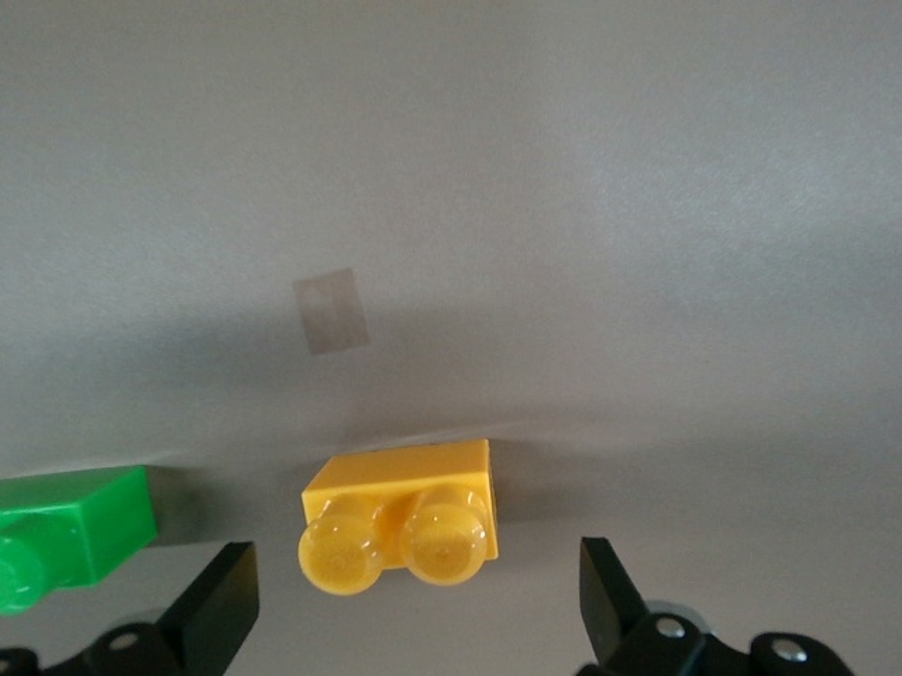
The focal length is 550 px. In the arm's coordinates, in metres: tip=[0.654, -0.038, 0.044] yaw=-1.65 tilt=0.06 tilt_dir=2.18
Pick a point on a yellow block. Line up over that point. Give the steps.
Yellow block: at (402, 517)
Where the gripper would land: (421, 550)
Gap right in the image ≈ -0.007 m
Gap up in the image ≈ 0.002 m
Image right, in the arm's axes = (cos(yaw), sin(yaw)) = (cos(-1.65), sin(-1.65)) = (-0.079, -0.997)
Image up, in the arm's axes = (-sin(yaw), cos(yaw)) = (0.997, -0.079)
Move = gap right · image right + gap up · image up = -0.007 · (-0.079, -0.997) + 0.002 · (0.997, -0.079) = (0.003, 0.007) m
Target = tip + move = (0.654, -0.038) + (0.003, 0.007) = (0.657, -0.031) m
Length of the move = √(0.003² + 0.007²) = 0.008 m
Lined up before moving (within 0.02 m)? 0.008 < 0.02, so yes
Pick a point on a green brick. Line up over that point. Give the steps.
Green brick: at (65, 538)
Where the gripper would land: (421, 550)
Gap right in the image ≈ -0.120 m
Gap up in the image ≈ -0.003 m
Image right, in the arm's axes = (cos(yaw), sin(yaw)) = (cos(-1.65), sin(-1.65)) = (-0.079, -0.997)
Image up, in the arm's axes = (-sin(yaw), cos(yaw)) = (0.997, -0.079)
Move = gap right · image right + gap up · image up = -0.120 · (-0.079, -0.997) + (-0.003) · (0.997, -0.079) = (0.006, 0.120) m
Target = tip + move = (0.654, -0.038) + (0.006, 0.120) = (0.660, 0.082) m
Length of the move = √(0.006² + 0.120²) = 0.120 m
Lined up before moving (within 0.02 m)? 0.120 ≥ 0.02, so no
